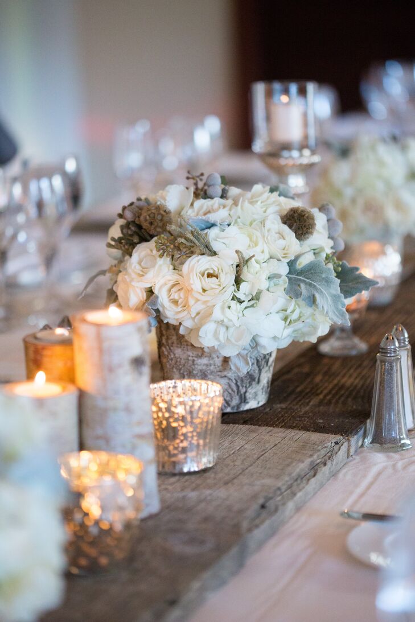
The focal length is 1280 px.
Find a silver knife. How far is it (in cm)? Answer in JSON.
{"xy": [368, 516], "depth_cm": 110.2}
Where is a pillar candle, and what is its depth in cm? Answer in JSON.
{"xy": [115, 388], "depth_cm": 106.3}
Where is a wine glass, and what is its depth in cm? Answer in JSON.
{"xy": [45, 226], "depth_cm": 183.8}
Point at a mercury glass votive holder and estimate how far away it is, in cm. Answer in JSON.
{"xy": [100, 508], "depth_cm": 99.5}
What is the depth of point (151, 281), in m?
1.275
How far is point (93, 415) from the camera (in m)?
1.077
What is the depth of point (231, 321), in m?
1.252
